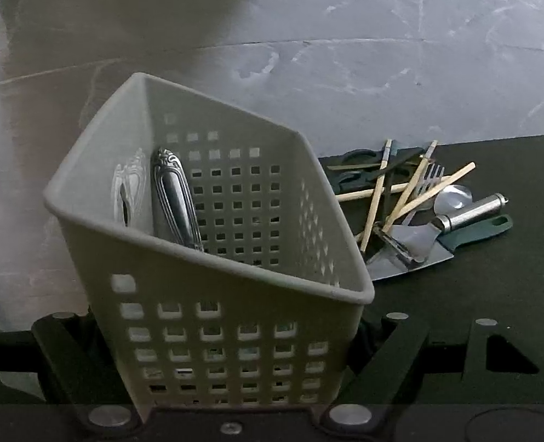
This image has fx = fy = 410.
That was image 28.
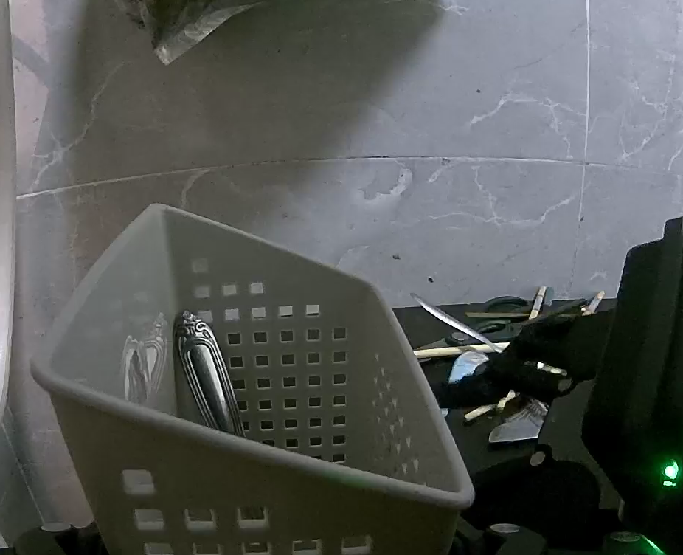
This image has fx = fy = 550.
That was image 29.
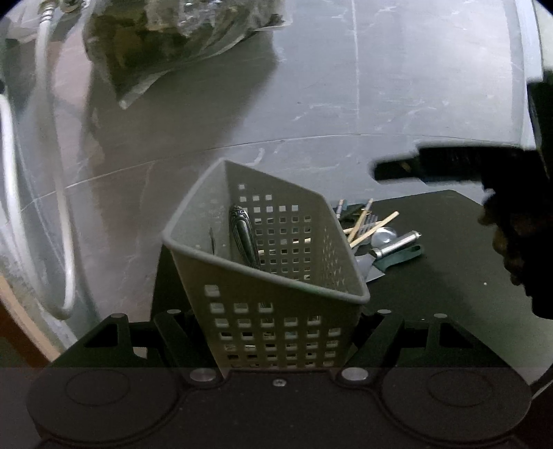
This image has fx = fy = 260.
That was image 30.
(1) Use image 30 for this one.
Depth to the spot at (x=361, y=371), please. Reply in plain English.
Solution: Along the camera's viewing axis, the spot at (x=361, y=371) is 6 cm out.
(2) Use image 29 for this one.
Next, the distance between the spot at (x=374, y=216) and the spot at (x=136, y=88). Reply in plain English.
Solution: The straight-line distance between the spot at (x=374, y=216) and the spot at (x=136, y=88) is 23 cm.
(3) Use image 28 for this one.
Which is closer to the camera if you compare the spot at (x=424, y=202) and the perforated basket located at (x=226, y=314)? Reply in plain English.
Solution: Out of the spot at (x=424, y=202) and the perforated basket located at (x=226, y=314), closest to the camera is the perforated basket located at (x=226, y=314).
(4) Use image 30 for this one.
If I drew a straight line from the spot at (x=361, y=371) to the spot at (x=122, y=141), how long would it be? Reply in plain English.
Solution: Between the spot at (x=361, y=371) and the spot at (x=122, y=141), the distance is 41 cm.
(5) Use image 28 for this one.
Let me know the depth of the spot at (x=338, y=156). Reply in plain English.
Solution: The spot at (x=338, y=156) has a depth from the camera of 48 cm.
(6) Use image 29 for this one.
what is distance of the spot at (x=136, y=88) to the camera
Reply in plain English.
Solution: The camera sees the spot at (x=136, y=88) at a depth of 41 cm.
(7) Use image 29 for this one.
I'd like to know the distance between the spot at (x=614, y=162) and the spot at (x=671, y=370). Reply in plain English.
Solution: Between the spot at (x=614, y=162) and the spot at (x=671, y=370), the distance is 43 cm.
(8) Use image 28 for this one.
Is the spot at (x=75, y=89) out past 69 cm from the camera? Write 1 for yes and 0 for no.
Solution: 0
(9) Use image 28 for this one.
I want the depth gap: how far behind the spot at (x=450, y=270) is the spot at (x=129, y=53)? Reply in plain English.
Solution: The spot at (x=129, y=53) is more remote from the camera than the spot at (x=450, y=270) by 5 cm.
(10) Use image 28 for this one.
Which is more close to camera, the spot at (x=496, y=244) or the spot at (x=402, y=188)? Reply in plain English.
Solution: Of the spot at (x=496, y=244) and the spot at (x=402, y=188), the camera is closer to the spot at (x=496, y=244).
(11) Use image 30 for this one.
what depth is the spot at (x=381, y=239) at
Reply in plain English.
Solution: The spot at (x=381, y=239) sits 36 cm from the camera.
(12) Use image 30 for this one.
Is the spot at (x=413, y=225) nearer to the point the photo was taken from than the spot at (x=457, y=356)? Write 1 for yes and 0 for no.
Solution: 0
